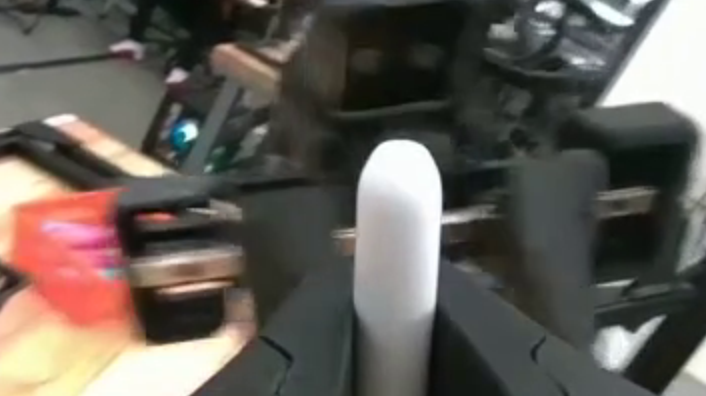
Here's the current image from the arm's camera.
### In this image, is the spot at pixel [417, 5] over 0.4 meters away from the camera?
No

### By what amount is the spot at pixel [337, 109] deeper than the spot at pixel [477, 289]? Use meters. Use a full sentence.
Taking the spot at pixel [477, 289] as the reference, the spot at pixel [337, 109] is farther away by 0.117 meters.

### More than 0.04 meters between the camera and the spot at pixel [295, 307]?
Yes

### i need the depth for the spot at pixel [107, 293]
Use meters. Use a full sentence.
The estimated depth of the spot at pixel [107, 293] from the camera is 0.511 meters.

### Tell me which of the spot at pixel [531, 115] and the spot at pixel [369, 335] is more distant from the lens. Use a full sentence.
Checking the spot at pixel [531, 115] against the spot at pixel [369, 335], the farther from the camera turns out to be the spot at pixel [531, 115].

### Tell me how far it is between the spot at pixel [337, 109] and the spot at pixel [295, 307]. Use meters. Reply in plain English.
Straight-line distance, the spot at pixel [337, 109] to the spot at pixel [295, 307]: 0.132 meters.

